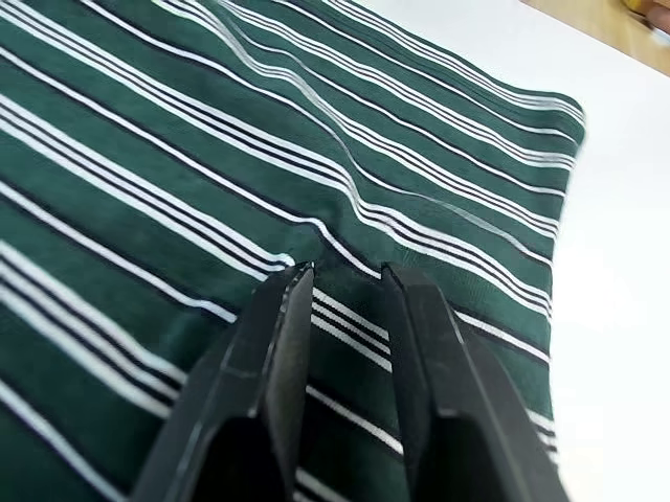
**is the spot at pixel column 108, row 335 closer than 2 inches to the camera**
Nope.

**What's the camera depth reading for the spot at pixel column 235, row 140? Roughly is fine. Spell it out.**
Five inches.

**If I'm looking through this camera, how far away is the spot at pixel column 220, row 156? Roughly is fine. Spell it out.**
Five inches.

